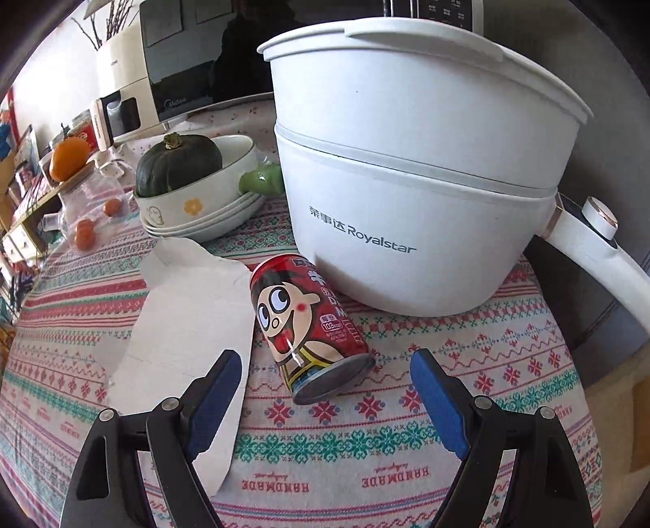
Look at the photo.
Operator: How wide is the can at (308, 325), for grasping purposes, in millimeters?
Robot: Around 45mm across.
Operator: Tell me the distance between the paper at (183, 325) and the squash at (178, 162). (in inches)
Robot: They're about 6.0in apart.
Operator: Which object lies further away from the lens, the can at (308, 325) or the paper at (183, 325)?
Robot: The paper lies farther out.
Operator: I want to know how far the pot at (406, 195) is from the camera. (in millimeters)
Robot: Approximately 100mm.
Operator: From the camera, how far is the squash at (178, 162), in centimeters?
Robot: 18.6cm from the camera.
